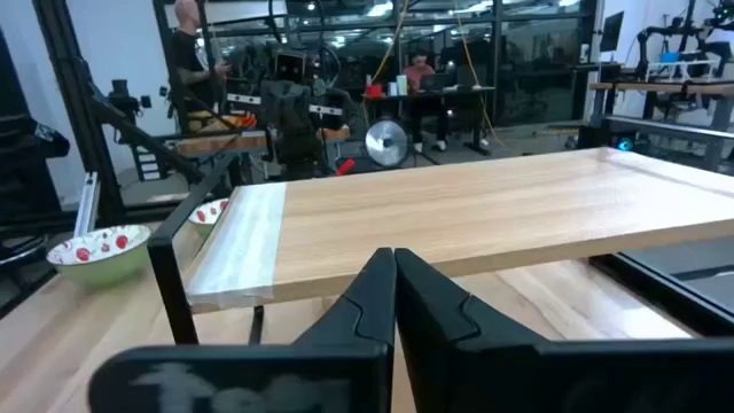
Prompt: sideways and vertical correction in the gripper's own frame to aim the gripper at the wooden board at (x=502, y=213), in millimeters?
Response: Go 84 millimeters right and 39 millimeters down.

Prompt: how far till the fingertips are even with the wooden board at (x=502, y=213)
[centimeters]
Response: About 14.4 centimeters along the axis.

